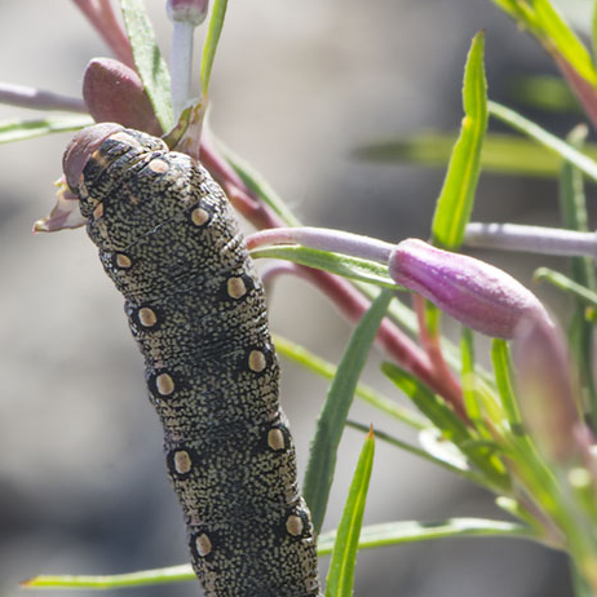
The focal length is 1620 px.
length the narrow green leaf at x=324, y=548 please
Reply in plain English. The overall length of the narrow green leaf at x=324, y=548 works out to 0.042 m.
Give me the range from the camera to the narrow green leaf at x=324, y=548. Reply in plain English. The camera is separated from the narrow green leaf at x=324, y=548 by 0.133 m.
